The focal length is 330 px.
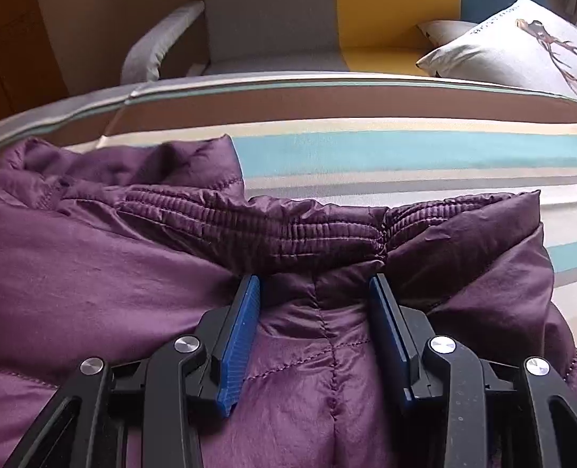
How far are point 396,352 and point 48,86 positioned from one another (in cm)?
162.0

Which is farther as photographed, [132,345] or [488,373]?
[132,345]

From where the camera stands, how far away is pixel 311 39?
746 mm

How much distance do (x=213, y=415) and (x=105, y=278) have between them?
6.2cm

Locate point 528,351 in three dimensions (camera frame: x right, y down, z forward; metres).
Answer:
(0.074, 0.040, 0.077)

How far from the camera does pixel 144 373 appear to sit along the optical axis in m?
0.070

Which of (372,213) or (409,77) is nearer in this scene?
(372,213)

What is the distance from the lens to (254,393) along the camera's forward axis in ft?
0.284

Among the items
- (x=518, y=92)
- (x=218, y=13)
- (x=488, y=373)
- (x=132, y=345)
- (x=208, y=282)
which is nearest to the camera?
(x=488, y=373)

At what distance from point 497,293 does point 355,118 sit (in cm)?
15.7

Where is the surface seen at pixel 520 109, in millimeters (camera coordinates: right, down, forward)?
(198, -102, 210)

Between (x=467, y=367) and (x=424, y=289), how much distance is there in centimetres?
4.6

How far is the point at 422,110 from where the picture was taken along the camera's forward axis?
212 mm

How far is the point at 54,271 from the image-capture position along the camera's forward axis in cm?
9.4

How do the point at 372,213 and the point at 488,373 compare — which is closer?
the point at 488,373

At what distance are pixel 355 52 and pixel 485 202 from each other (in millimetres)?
774

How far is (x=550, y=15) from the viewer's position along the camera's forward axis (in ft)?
1.484

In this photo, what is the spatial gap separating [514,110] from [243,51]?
0.750 meters

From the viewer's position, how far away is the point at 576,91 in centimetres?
38.7

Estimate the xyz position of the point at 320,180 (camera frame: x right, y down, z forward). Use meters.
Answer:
(0.017, -0.029, 0.177)

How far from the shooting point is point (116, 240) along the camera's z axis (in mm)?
110

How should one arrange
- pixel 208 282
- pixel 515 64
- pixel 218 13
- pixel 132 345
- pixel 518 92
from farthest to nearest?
pixel 218 13, pixel 515 64, pixel 518 92, pixel 208 282, pixel 132 345

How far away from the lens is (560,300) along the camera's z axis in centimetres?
11.8
